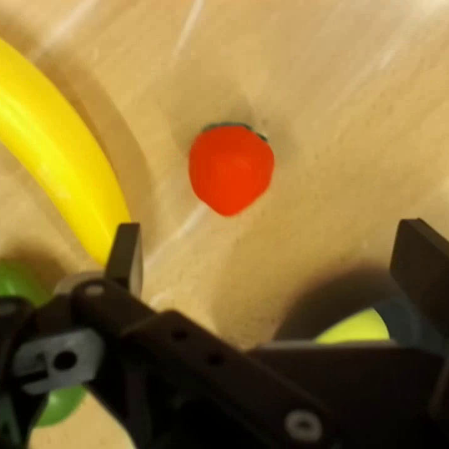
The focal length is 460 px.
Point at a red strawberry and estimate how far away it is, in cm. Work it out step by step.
Pixel: (232, 168)
Endpoints: (197, 197), (260, 135)
Size in pixels = √((260 − 197)² + (197 − 135)²) = 88 px
Physical size ≈ 4.7 cm
Depth = focal length × physical size / size in pixels = 460 × 4.7 / 88 = 24.6 cm
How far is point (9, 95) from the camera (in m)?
0.211
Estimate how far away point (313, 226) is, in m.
0.287
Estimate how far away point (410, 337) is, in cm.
31.4
